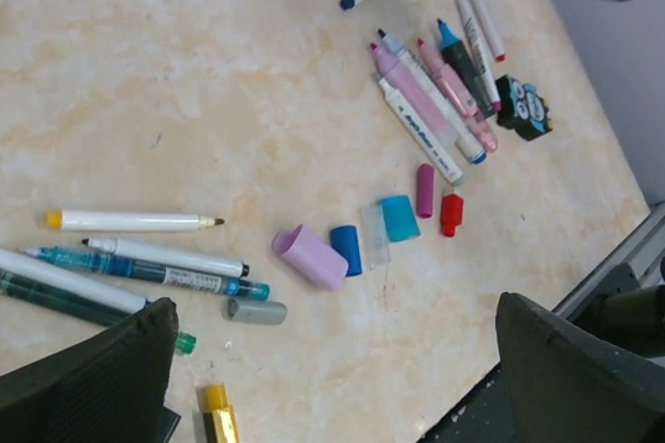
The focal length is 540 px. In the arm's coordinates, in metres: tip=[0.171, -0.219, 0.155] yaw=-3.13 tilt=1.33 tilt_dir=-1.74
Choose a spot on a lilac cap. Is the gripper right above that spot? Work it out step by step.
Lilac cap: pixel (311, 256)
Where the gripper would land: (161, 371)
Offset right in the image ≈ 0.073 m
Offset up in the image ≈ 0.070 m
Image right, in the arm's axes = (cos(yaw), sin(yaw)) = (cos(-3.13), sin(-3.13)) = (-1.000, -0.012)
Image up, in the arm's axes = (-sin(yaw), cos(yaw)) = (0.012, -1.000)
Move = offset right · image right + offset up · image up = 0.073 · (-1.000, -0.012) + 0.070 · (0.012, -1.000) = (-0.072, -0.071) m
Target = tip + move = (0.171, -0.219) + (-0.072, -0.071) = (0.099, -0.290) m
Length of the move = √((-0.072)² + (-0.071)²) = 0.101 m
Lined up (within 0.02 m)? 0.101 ≥ 0.02, so no
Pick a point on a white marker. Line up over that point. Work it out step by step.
White marker: pixel (217, 265)
Where the gripper would land: (161, 371)
Offset right in the image ≈ 0.019 m
Offset up in the image ≈ 0.056 m
Image right, in the arm's axes = (cos(yaw), sin(yaw)) = (cos(-3.13), sin(-3.13)) = (-1.000, -0.012)
Image up, in the arm's axes = (-sin(yaw), cos(yaw)) = (0.012, -1.000)
Move = offset right · image right + offset up · image up = 0.019 · (-1.000, -0.012) + 0.056 · (0.012, -1.000) = (-0.018, -0.056) m
Target = tip + move = (0.171, -0.219) + (-0.018, -0.056) = (0.153, -0.275) m
Length of the move = √((-0.018)² + (-0.056)²) = 0.059 m
Lined up before moving (within 0.02 m)? 0.059 ≥ 0.02, so no
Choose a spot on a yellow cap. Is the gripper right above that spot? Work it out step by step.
Yellow cap: pixel (52, 218)
Where the gripper would land: (161, 371)
Offset right in the image ≈ -0.061 m
Offset up in the image ≈ 0.062 m
Image right, in the arm's axes = (cos(yaw), sin(yaw)) = (cos(-3.13), sin(-3.13)) = (-1.000, -0.012)
Image up, in the arm's axes = (-sin(yaw), cos(yaw)) = (0.012, -1.000)
Move = offset right · image right + offset up · image up = -0.061 · (-1.000, -0.012) + 0.062 · (0.012, -1.000) = (0.062, -0.061) m
Target = tip + move = (0.171, -0.219) + (0.062, -0.061) = (0.233, -0.280) m
Length of the move = √(0.062² + (-0.061)²) = 0.087 m
Lined up (within 0.02 m)? 0.087 ≥ 0.02, so no
